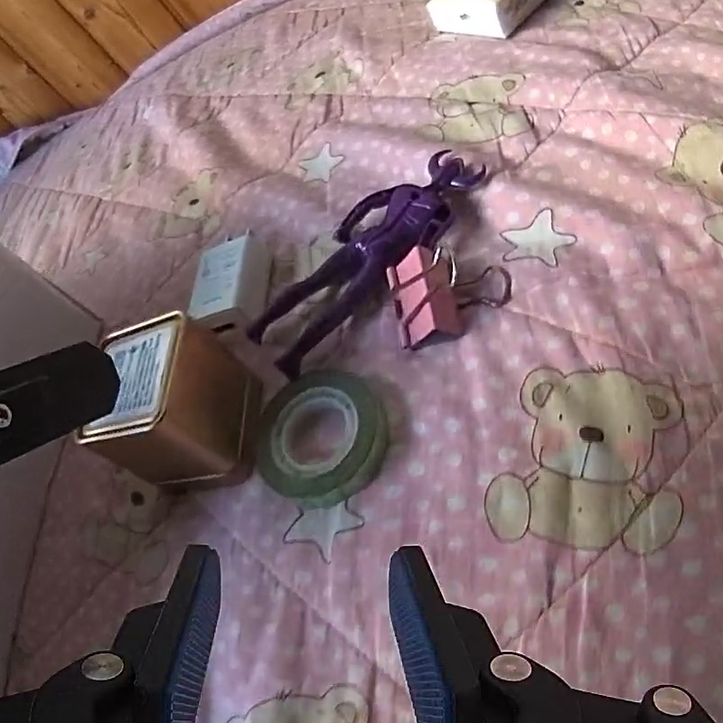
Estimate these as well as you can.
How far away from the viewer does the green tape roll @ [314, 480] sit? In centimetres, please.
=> 19 centimetres.
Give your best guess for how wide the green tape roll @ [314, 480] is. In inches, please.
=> 2 inches.
